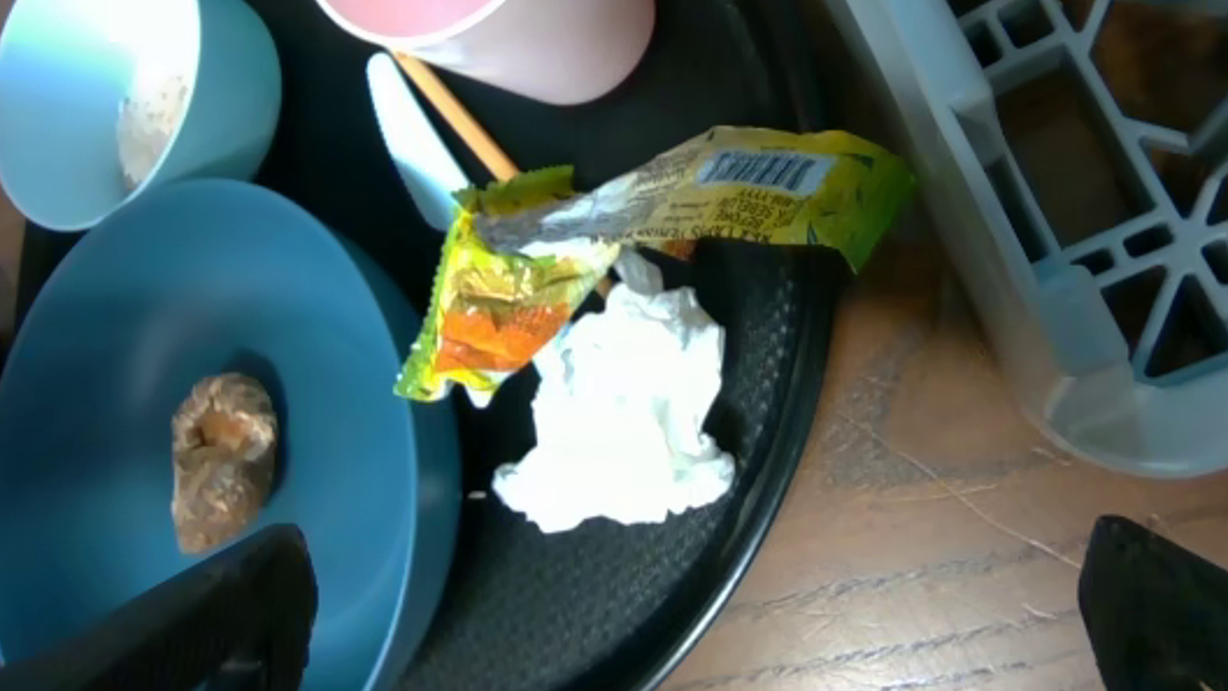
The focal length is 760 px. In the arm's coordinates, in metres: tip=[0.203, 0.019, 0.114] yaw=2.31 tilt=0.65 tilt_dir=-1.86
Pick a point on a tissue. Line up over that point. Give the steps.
Tissue: at (624, 405)
Where the gripper would land: (862, 483)
Offset right in the picture ≈ -0.061 m
Offset up in the picture ≈ 0.021 m
Picture right, in the arm's axes = (cos(yaw), sin(yaw)) = (cos(2.31), sin(2.31)) = (-0.674, 0.739)
Picture up, in the arm's axes = (-sin(yaw), cos(yaw)) = (-0.739, -0.674)
Move = offset right · picture right + offset up · picture up = -0.061 · (-0.674, 0.739) + 0.021 · (-0.739, -0.674) = (0.026, -0.059) m
Target = tip + move = (0.203, 0.019) + (0.026, -0.059) = (0.229, -0.040) m
Distance to move = √(0.026² + (-0.059)²) = 0.064 m
Lined up before the move (within 0.02 m)? 0.064 ≥ 0.02, so no
